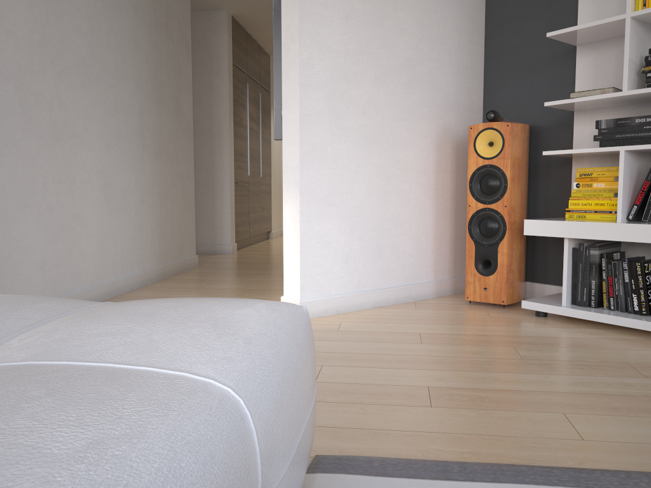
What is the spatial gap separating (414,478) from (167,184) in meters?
3.50

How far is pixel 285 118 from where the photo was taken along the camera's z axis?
2.85 metres

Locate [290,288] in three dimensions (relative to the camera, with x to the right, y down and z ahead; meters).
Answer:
(-0.18, 0.23, 2.89)

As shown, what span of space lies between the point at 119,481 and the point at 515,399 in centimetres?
152

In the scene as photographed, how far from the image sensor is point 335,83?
2.87 metres

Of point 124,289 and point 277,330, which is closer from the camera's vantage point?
point 277,330

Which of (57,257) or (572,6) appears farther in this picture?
(572,6)

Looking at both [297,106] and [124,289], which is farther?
[124,289]

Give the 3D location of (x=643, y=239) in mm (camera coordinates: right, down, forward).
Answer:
(1370, -18, 2432)

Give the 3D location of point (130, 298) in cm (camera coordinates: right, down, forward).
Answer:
(-118, 33, 343)

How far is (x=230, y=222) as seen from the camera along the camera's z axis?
5928 millimetres

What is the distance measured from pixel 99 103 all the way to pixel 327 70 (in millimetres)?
1416

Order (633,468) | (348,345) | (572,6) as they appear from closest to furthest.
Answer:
(633,468) → (348,345) → (572,6)

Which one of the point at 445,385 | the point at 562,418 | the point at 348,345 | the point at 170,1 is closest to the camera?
the point at 562,418

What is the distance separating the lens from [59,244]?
2926mm

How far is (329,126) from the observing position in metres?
2.87

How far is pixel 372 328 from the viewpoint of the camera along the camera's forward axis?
8.72ft

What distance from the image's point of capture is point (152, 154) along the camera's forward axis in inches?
159

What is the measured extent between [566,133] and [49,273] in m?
2.88

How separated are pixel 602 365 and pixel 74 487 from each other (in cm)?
207

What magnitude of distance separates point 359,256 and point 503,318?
0.81 metres

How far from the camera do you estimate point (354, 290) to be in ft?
10.00

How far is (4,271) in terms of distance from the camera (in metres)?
2.52
